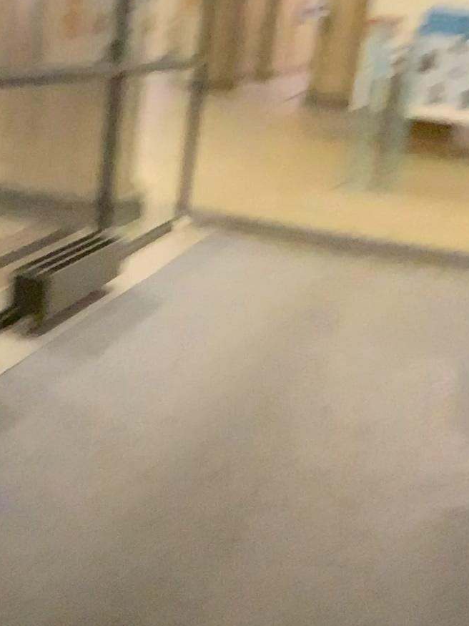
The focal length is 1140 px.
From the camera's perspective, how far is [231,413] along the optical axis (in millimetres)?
4578

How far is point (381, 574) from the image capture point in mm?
3388

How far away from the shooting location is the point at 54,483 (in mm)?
3698

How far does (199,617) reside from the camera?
2.99 m

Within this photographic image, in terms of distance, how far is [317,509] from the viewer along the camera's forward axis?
3.78 meters
